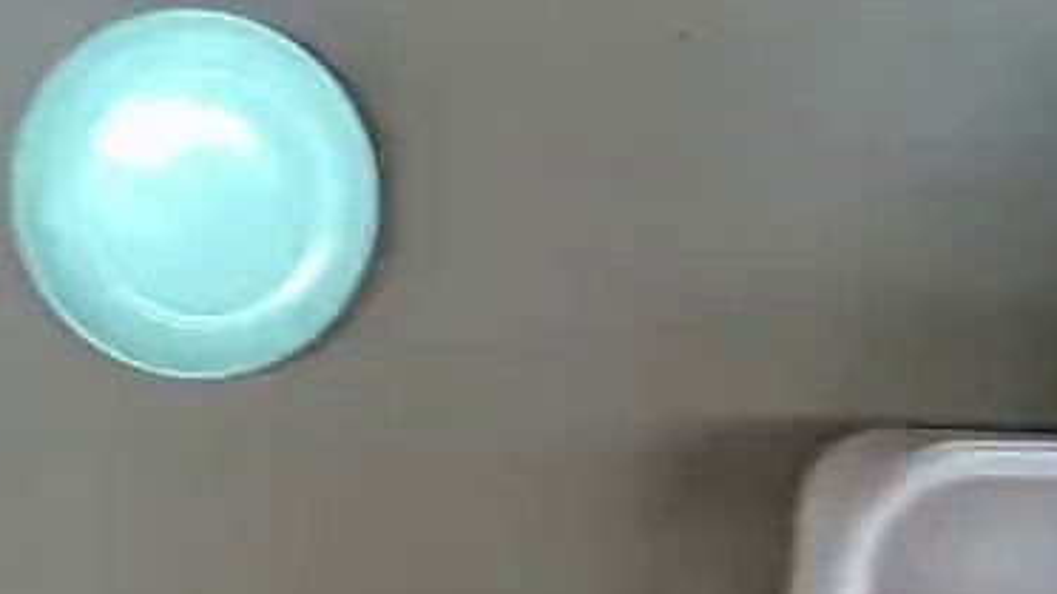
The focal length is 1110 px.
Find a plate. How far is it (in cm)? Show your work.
Position in the image: (194, 180)
Edges: (12, 193), (379, 193)
Size in the image = 379 - 12 = 367 px
Real size ≈ 20.2 cm
Depth = focal length * real size / size in the image = 1110 * 20.2 / 367 = 61.1 cm
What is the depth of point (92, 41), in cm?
59.0
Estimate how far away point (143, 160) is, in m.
0.610
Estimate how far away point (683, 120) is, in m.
0.608
